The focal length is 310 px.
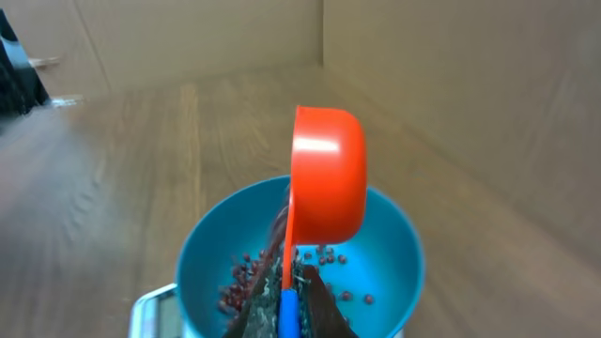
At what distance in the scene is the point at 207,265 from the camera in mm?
242

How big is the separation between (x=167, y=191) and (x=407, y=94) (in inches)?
17.14

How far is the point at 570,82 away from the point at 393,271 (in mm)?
253

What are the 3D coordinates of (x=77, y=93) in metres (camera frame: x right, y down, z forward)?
(-0.618, -0.208, 0.847)

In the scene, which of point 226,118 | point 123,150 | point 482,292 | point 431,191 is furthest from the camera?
point 226,118

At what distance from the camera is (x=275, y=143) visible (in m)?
0.558

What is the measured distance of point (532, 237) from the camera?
33.3 centimetres

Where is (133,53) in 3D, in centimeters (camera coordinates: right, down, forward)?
(-45.5, -31.7, 83.9)

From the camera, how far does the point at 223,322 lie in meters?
0.225

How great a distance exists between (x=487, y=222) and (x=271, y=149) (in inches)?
13.36

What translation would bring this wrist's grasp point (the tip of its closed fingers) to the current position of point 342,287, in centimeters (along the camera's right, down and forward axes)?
(3.8, 6.6, 16.2)

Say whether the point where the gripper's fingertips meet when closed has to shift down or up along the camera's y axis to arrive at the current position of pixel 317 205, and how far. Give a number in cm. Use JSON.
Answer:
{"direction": "up", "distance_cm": 2.3}

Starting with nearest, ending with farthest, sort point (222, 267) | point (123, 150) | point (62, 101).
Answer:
point (222, 267) < point (123, 150) < point (62, 101)

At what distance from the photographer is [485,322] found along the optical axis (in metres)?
0.261

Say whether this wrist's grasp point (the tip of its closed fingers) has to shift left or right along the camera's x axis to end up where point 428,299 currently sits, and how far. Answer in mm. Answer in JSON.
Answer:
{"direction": "right", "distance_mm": 122}

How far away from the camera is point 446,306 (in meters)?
0.275

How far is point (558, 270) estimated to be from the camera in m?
0.296

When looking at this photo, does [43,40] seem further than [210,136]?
Yes

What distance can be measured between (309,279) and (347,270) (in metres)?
0.203

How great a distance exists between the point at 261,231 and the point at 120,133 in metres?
0.514

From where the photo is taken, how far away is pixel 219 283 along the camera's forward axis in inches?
9.70

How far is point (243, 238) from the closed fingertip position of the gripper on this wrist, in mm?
195

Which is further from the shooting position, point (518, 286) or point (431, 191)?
point (431, 191)

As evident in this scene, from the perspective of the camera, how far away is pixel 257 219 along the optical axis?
0.289 metres

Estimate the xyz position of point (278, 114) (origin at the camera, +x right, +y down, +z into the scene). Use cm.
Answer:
(-4.2, -11.6, 66.2)

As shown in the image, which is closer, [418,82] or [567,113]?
[567,113]

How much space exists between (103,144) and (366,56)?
0.575 m
